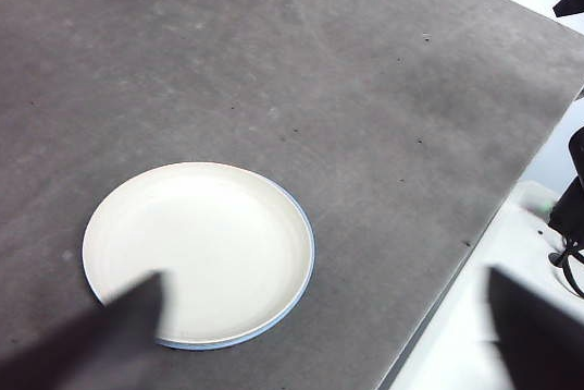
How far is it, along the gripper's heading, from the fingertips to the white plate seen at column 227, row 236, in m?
0.333 m
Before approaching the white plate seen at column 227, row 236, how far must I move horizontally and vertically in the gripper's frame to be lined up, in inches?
left: 4.0 in and down: 6.8 in
